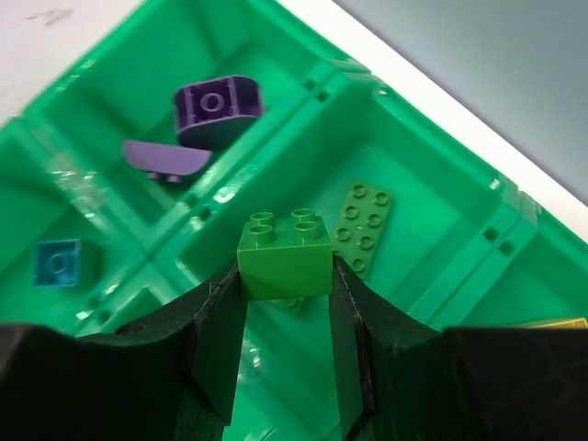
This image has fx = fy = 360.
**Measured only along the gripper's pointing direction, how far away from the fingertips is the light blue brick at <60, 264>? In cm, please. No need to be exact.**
5cm

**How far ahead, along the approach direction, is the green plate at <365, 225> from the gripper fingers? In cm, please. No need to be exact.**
7cm

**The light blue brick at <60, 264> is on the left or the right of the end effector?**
Left

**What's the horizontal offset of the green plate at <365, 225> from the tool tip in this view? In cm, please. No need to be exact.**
Right: 5cm

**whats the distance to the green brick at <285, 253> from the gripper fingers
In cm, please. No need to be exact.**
3cm

